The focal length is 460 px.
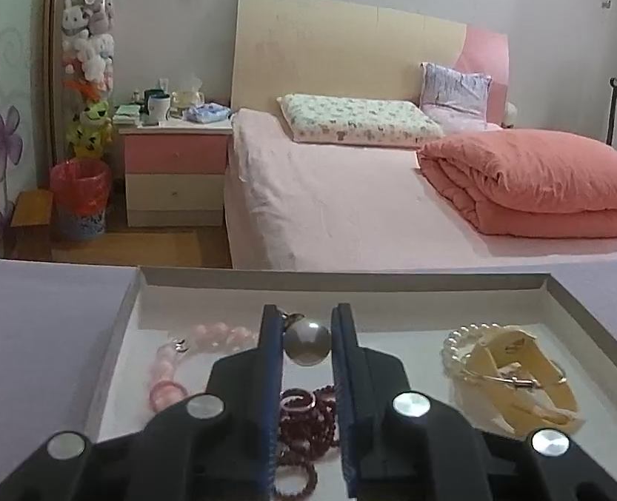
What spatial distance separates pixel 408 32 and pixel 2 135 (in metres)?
1.902

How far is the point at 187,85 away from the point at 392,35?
1.035 m

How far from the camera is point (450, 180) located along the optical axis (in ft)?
4.778

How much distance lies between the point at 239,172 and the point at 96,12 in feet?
3.133

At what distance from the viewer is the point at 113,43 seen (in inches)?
68.33

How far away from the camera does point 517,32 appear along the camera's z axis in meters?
2.226

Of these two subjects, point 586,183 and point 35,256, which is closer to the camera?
point 586,183

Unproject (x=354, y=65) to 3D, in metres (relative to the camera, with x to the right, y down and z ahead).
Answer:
(0.224, -0.892, 2.068)

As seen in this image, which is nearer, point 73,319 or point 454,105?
point 73,319

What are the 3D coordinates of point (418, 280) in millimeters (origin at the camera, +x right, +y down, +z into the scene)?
(82, 23, 335)

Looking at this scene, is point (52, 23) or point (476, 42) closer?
point (52, 23)

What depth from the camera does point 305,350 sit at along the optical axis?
0.123 m

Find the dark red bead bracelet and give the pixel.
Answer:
[306,429]

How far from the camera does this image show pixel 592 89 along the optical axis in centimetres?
251.9

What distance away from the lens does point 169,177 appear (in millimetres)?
1854

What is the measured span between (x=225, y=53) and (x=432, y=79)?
1.022 metres

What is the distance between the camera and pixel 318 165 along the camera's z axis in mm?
1542

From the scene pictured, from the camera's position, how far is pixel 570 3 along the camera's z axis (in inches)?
86.36
